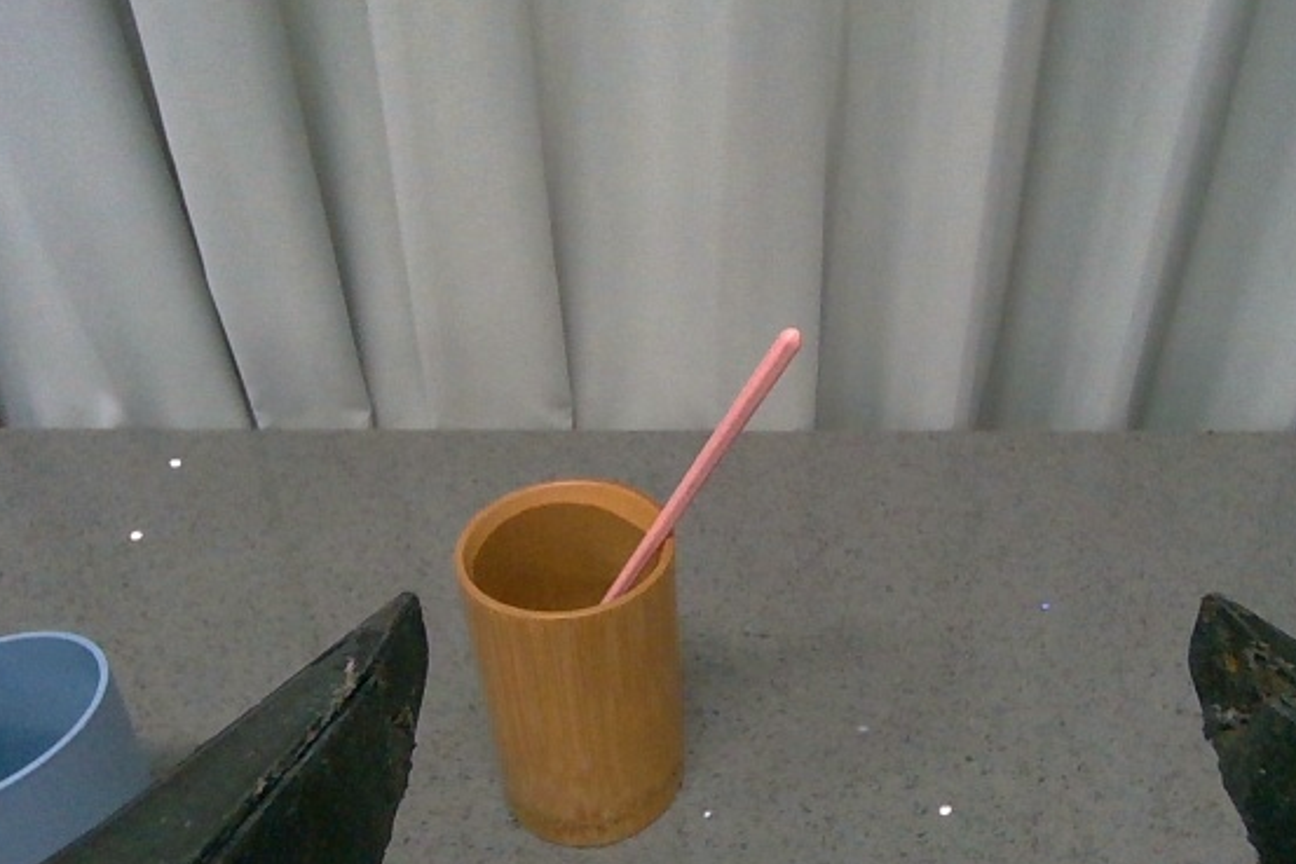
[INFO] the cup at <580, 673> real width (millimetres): 74
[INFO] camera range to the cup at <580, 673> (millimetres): 327
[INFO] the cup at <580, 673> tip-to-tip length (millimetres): 148
